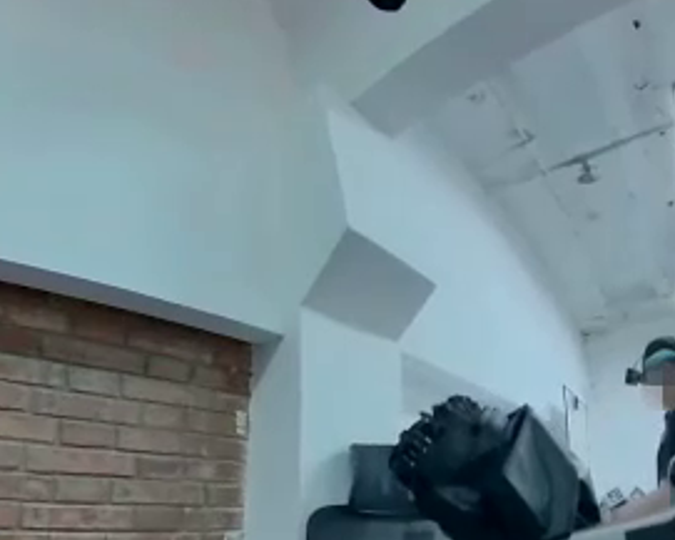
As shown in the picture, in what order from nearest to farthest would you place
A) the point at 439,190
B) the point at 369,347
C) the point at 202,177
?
the point at 202,177 → the point at 369,347 → the point at 439,190

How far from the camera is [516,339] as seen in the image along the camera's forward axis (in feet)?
7.797

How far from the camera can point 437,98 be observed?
1.197 meters

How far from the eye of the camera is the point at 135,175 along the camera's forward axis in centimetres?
75.7

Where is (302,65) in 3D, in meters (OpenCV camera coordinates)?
(-0.082, -0.740, 1.406)

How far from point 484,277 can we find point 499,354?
419mm

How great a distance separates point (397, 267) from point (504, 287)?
1689 millimetres

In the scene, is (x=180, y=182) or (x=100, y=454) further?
(x=180, y=182)

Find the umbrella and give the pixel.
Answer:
(499,476)

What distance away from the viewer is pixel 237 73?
48.14 inches

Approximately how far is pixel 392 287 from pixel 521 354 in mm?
1714

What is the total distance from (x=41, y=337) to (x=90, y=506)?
0.367 metres

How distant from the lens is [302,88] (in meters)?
1.188

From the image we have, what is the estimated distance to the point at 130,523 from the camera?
0.551 m

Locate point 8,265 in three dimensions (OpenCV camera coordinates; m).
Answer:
(-0.537, -0.048, 0.488)

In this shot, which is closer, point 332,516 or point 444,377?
point 332,516

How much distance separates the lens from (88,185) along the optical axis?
2.165ft

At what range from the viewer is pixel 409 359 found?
1.341m
